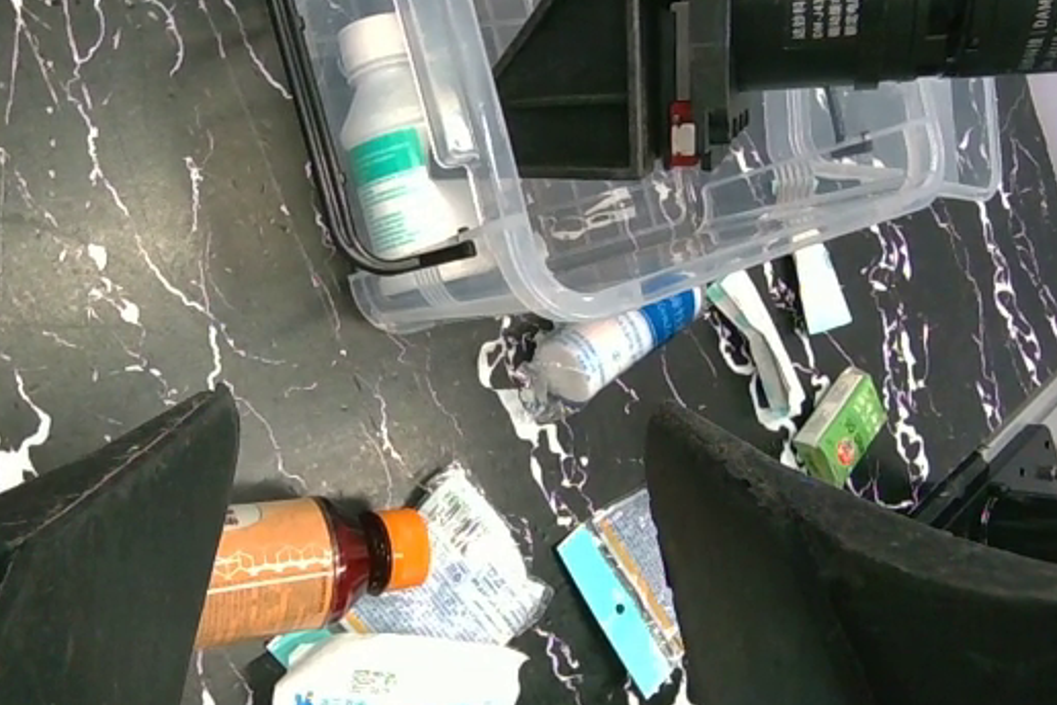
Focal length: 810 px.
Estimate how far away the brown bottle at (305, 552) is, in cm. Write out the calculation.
Actual size ≈ 4.1 cm
Opposite edges: (297, 501), (318, 626)
Size in the image = sqrt((318 - 297)^2 + (626 - 501)^2) = 127 px
Distance from the camera = focal length * actual size / size in the image = 810 * 4.1 / 127 = 26.1 cm
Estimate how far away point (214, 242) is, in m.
0.293
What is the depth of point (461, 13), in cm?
21.0
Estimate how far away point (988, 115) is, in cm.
52.5
